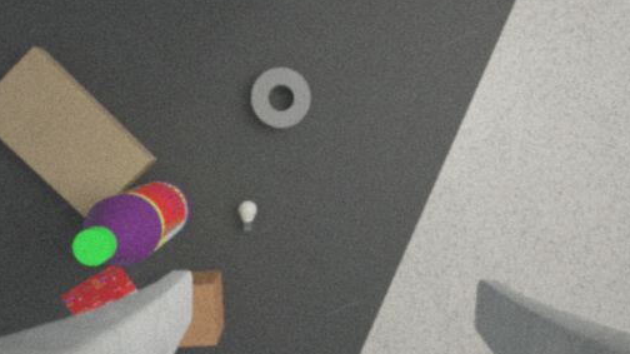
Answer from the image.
Q1. Looking at this photo, what's the depth of the card seen at (99,290)? Give it in millimetres.
A1. about 575 mm

Q2. How far away does the bottle seen at (131,224) sit from the point where this was shot? Give it in millimetres.
A2. about 411 mm

Q3. What depth does the camera see the box seen at (205,310) at? Give it in millimetres.
A3. about 527 mm

Q4. How far off is the bulb seen at (248,214) from whoever took this picture? Give it in millimetres.
A4. about 553 mm

Q5. The spot at pixel (446,60) closer than the spot at pixel (571,290)? Return a boolean.
A5. true

